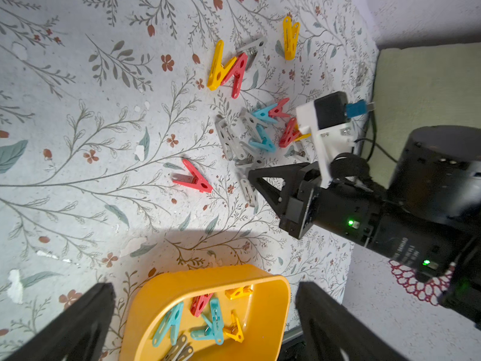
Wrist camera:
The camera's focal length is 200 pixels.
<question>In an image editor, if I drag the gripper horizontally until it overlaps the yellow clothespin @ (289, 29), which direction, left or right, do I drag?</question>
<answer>Right</answer>
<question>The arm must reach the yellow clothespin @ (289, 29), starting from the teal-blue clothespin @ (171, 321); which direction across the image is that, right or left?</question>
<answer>Right</answer>
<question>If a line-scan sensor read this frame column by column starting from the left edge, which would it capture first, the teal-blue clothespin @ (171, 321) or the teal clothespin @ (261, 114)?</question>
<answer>The teal-blue clothespin</answer>
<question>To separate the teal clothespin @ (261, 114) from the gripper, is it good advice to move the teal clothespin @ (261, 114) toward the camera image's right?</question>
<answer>Yes</answer>
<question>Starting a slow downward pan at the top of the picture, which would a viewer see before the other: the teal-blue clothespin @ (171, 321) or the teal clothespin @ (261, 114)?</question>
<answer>The teal clothespin</answer>
